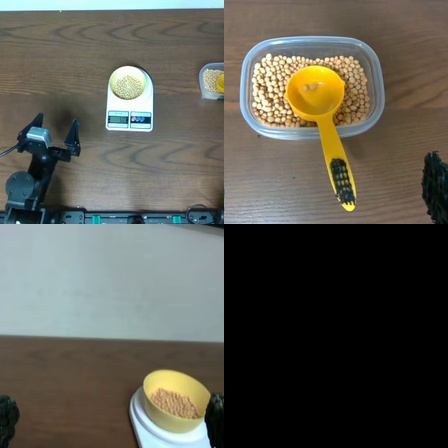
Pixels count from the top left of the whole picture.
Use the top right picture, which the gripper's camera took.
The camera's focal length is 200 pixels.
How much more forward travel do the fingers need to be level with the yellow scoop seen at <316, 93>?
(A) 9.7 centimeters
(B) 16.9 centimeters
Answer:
B
